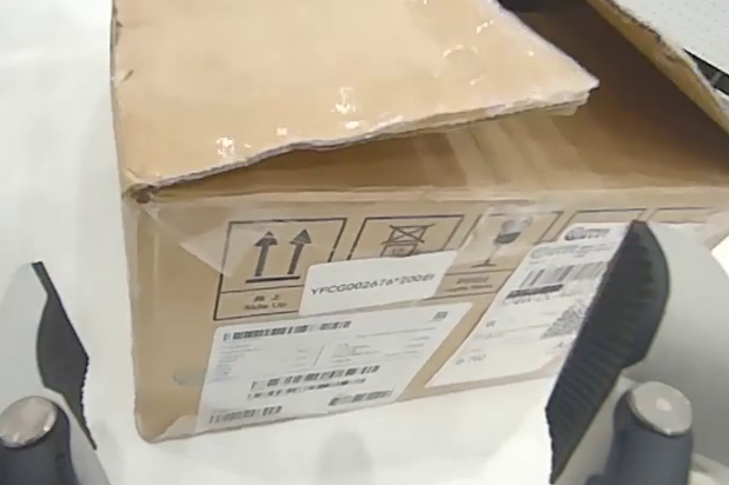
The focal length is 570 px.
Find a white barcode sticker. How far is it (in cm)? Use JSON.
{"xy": [303, 367], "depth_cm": 23.6}
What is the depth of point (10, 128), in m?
0.351
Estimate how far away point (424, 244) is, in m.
0.188
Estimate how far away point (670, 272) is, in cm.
8.6
